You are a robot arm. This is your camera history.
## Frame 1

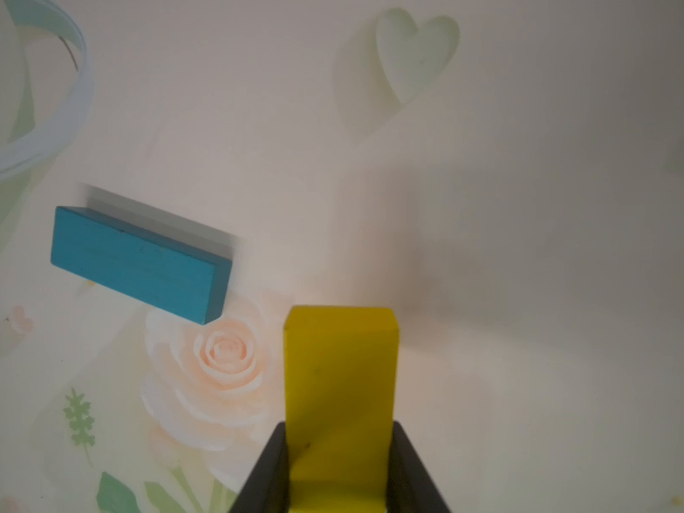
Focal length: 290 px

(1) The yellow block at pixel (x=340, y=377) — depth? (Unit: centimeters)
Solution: 7.3cm
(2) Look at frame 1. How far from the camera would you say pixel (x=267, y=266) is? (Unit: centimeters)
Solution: 14.5cm
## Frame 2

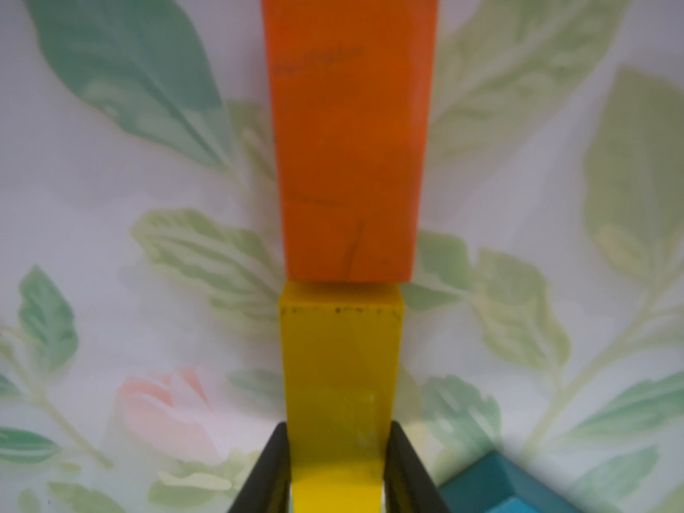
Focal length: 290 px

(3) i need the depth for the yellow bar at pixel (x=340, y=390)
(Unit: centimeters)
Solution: 7.4cm
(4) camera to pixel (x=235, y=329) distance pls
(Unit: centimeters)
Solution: 8.7cm
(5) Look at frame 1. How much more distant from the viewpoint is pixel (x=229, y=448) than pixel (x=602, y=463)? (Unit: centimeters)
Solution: 3.1cm
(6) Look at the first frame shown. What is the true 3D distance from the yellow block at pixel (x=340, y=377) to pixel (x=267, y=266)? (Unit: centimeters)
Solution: 8.4cm
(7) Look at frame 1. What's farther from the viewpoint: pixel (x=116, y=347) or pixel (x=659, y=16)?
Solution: Pixel (x=116, y=347)
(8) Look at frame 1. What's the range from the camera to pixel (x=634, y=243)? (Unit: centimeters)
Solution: 11.9cm
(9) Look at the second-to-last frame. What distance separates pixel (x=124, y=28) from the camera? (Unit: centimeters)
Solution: 14.6cm
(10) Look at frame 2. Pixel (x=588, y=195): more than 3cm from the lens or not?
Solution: Yes
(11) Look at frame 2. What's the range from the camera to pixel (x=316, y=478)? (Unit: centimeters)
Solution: 8.5cm
